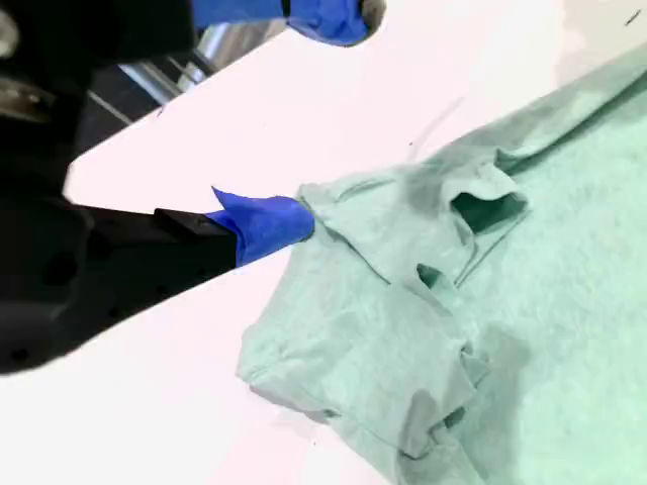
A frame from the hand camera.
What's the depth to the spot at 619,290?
12.5 centimeters
